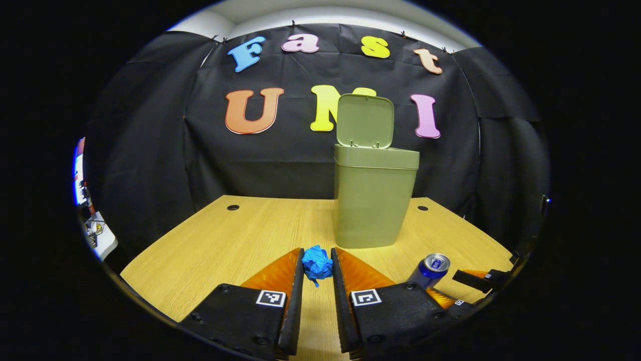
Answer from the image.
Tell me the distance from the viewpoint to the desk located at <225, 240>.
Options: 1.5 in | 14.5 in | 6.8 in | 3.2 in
14.5 in
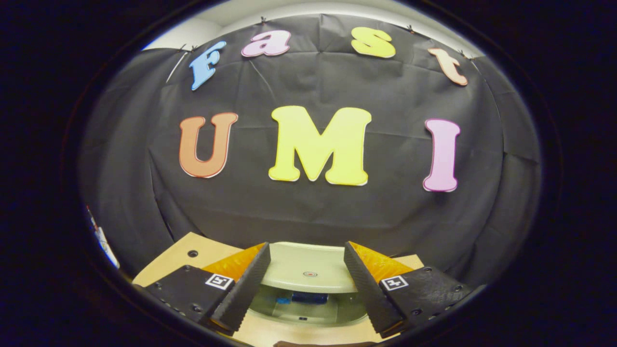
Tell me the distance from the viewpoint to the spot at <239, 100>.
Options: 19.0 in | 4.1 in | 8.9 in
19.0 in
